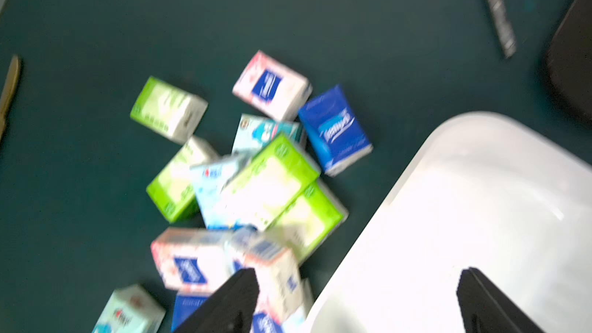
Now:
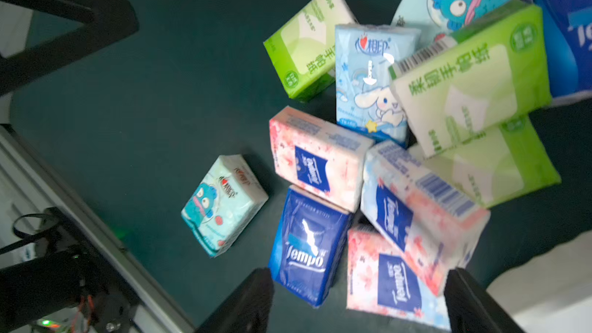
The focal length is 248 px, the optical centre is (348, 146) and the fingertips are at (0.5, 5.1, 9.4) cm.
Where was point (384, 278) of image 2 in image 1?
out of view
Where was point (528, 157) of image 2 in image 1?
[321, 207]
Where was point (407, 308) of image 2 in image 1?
out of view
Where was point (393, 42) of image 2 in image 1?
[223, 168]
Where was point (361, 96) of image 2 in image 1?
[215, 205]
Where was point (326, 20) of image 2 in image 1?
[188, 162]
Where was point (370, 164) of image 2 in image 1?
[227, 249]
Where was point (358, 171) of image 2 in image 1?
[222, 258]
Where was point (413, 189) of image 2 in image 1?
[247, 253]
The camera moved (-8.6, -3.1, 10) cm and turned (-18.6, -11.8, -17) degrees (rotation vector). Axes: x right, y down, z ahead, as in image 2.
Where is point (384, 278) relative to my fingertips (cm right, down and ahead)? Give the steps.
Match in image 1: out of view, so can't triangulate
Depth ≈ 17.0 cm
Right of the camera ≈ 2.5 cm
Down from the camera ≈ 8.5 cm
Offset = (right, down, depth) − fingertips = (2.5, 8.5, 17.0) − (0.5, 5.1, 9.4) = (2.0, 3.4, 7.6) cm
Would the fingertips close on that exact spot? no
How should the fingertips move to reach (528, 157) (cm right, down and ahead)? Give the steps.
Match in image 1: (321, 207)
Lens distortion: small
Without the rotation = (321, 207) rotated by (18.6, 11.8, 17) degrees = (368, 123)
Shift in x = 368 − 528 = -160 px
Pixels from centre = 368 − 348 = 20 px
Depth = (focal length × move right − pixels from centre × move ahead) / shift = (248 × (-8.6) − 20 × 10) / (-160) = (-2132.8 − 200) / (-160) = -2332.8 / (-160) = 14.6 cm
Right of the camera = (x − centre x) × depth / focal length = (528 − 348) × 14.6 / 248 = 10.6 cm
Down from the camera = (y − centre y) × depth / focal length = (157 − 146) × 14.6 / 248 = 0.6 cm
Offset = (right, down, depth) − fingertips = (10.6, 0.6, 14.6) − (0.5, 5.1, 9.4) = (10.1, -4.5, 5.2) cm
Would the fingertips close on that exact spot? no
